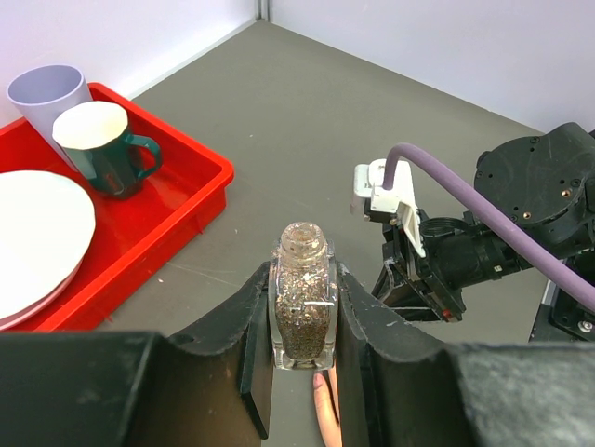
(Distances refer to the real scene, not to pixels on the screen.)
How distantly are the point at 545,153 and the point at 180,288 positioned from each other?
1.278ft

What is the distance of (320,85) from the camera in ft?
2.27

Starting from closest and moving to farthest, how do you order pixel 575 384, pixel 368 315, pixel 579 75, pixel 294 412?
pixel 575 384, pixel 368 315, pixel 294 412, pixel 579 75

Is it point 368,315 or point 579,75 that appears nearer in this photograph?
point 368,315

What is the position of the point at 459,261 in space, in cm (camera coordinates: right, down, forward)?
(12.6, 3.0, 29.0)

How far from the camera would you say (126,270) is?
37.1 cm

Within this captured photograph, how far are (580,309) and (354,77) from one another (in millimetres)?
533

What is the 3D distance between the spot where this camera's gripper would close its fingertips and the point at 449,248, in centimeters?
18.8

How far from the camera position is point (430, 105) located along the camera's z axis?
2.199 ft

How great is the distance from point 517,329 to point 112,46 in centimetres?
72.0

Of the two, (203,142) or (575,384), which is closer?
(575,384)

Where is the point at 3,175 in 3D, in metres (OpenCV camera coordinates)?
(-0.381, -0.062, 0.457)

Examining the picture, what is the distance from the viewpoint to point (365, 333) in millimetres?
79

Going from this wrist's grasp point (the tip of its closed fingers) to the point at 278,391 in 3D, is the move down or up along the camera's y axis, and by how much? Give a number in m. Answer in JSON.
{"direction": "down", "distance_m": 0.157}

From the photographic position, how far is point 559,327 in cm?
42.9

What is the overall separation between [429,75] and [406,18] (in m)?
0.11

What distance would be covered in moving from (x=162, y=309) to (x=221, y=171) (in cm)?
17.8

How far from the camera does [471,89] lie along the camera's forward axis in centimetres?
67.9

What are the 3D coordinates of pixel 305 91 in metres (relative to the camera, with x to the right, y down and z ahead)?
(0.006, -0.247, 0.678)

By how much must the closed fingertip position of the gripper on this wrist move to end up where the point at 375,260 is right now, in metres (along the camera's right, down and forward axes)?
(0.094, 0.028, 0.327)

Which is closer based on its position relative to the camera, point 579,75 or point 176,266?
point 176,266

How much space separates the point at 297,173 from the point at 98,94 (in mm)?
316

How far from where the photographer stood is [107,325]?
410mm

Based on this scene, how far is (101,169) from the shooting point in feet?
1.45

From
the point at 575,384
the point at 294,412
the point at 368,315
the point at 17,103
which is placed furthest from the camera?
the point at 17,103

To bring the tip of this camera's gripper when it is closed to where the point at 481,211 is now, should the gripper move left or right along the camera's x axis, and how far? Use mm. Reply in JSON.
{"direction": "right", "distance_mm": 69}

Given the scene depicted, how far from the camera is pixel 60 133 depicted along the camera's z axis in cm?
41.5
